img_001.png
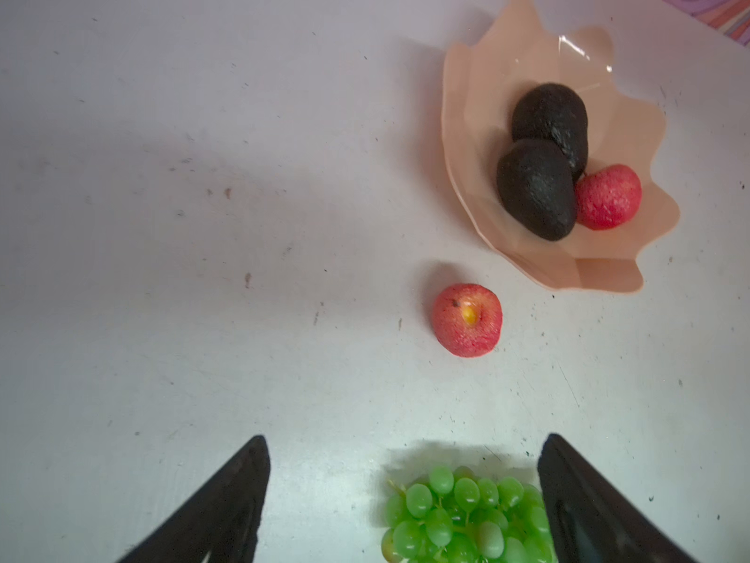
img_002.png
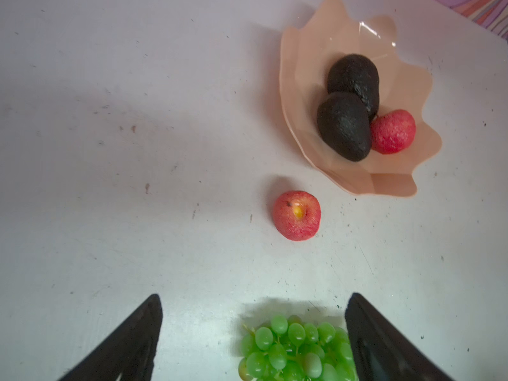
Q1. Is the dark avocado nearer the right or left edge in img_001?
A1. right

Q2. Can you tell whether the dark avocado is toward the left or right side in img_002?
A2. right

